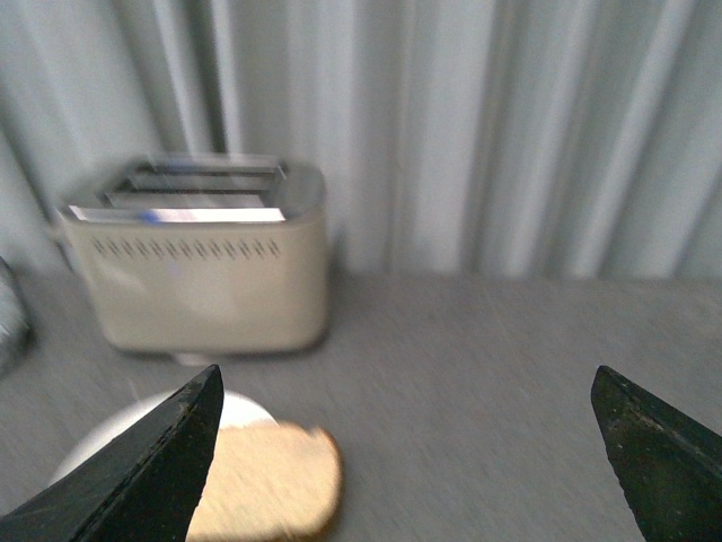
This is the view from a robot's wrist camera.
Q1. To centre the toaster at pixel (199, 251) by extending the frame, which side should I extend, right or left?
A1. Left

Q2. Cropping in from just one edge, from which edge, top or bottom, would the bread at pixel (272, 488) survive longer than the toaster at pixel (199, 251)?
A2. Top

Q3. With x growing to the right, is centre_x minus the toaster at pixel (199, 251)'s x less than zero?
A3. No

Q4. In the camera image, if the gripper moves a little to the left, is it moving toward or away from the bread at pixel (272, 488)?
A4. Toward

